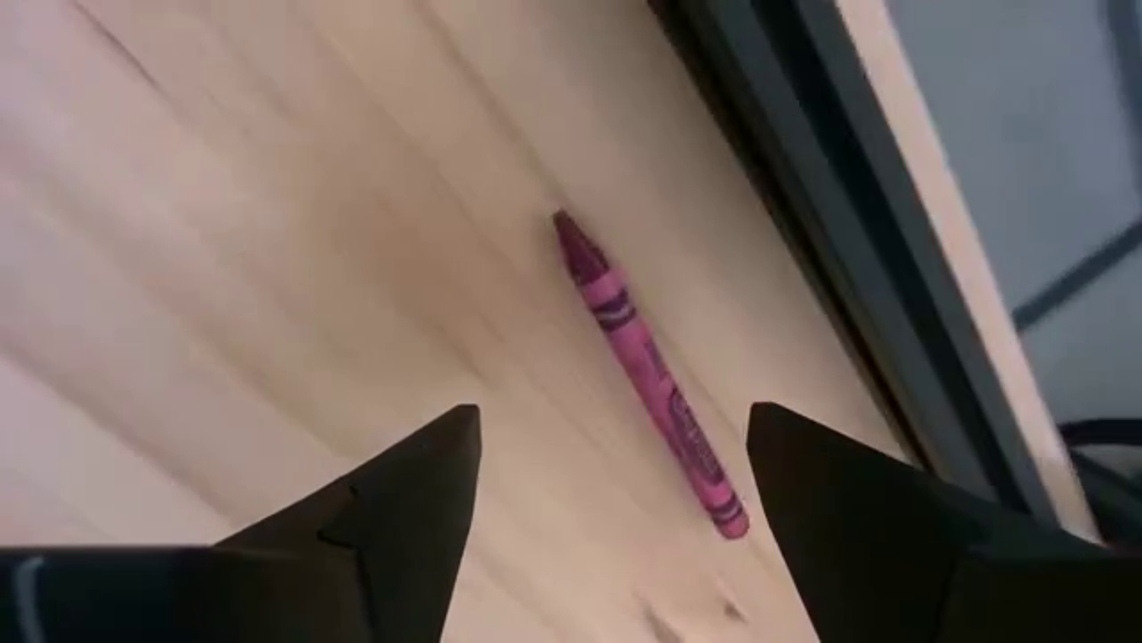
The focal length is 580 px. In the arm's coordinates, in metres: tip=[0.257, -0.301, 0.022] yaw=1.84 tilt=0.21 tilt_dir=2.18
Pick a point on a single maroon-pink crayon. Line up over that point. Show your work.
Single maroon-pink crayon: at (646, 365)
Spot straight below the gripper: (592, 376)
Gap right in the image ≈ 0.006 m
Gap up in the image ≈ 0.010 m
Image right, in the arm's axes = (cos(yaw), sin(yaw)) = (cos(1.84), sin(1.84)) = (-0.266, 0.964)
Image up, in the arm's axes = (-sin(yaw), cos(yaw)) = (-0.964, -0.266)
Move = gap right × image right + gap up × image up = 0.006 × (-0.266, 0.964) + 0.010 × (-0.964, -0.266) = (-0.011, 0.003) m
Target = tip + move = (0.257, -0.301) + (-0.011, 0.003) = (0.246, -0.298) m
Distance to move = √((-0.011)² + 0.003²) = 0.011 m
Lined up before the move (within 0.02 m)? 0.011 < 0.02, so yes
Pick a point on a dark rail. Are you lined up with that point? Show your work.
Dark rail: at (805, 233)
Spot straight below the gripper: (592, 376)
Gap right in the image ≈ 0.043 m
Gap up in the image ≈ 0.033 m
Image right, in the arm's axes = (cos(yaw), sin(yaw)) = (cos(1.84), sin(1.84)) = (-0.266, 0.964)
Image up, in the arm's axes = (-sin(yaw), cos(yaw)) = (-0.964, -0.266)
Move = gap right × image right + gap up × image up = 0.043 × (-0.266, 0.964) + 0.033 × (-0.964, -0.266) = (-0.043, 0.033) m
Target = tip + move = (0.257, -0.301) + (-0.043, 0.033) = (0.214, -0.268) m
Distance to move = √((-0.043)² + 0.033²) = 0.054 m
Lined up (within 0.02 m)? 0.054 ≥ 0.02, so no
